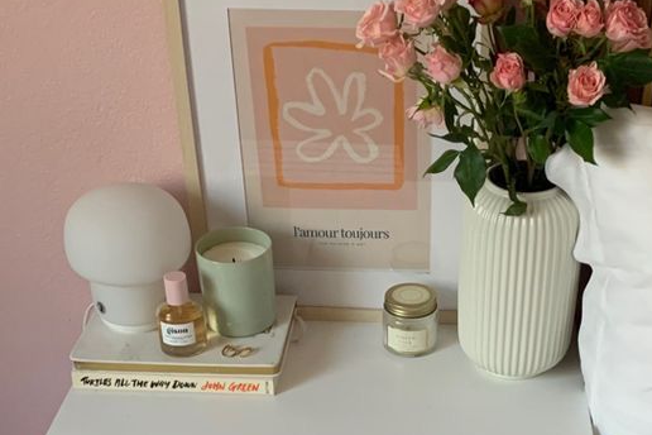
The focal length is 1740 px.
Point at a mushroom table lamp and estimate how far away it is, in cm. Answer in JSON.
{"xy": [126, 249], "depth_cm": 155.9}
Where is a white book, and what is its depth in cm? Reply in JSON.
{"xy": [180, 369], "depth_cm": 157.0}
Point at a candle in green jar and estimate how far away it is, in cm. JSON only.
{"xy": [238, 281], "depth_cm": 157.4}
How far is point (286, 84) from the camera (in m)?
1.568
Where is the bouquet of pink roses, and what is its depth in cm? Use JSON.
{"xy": [514, 56], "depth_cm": 139.3}
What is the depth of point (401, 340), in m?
1.611
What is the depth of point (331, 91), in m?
1.569
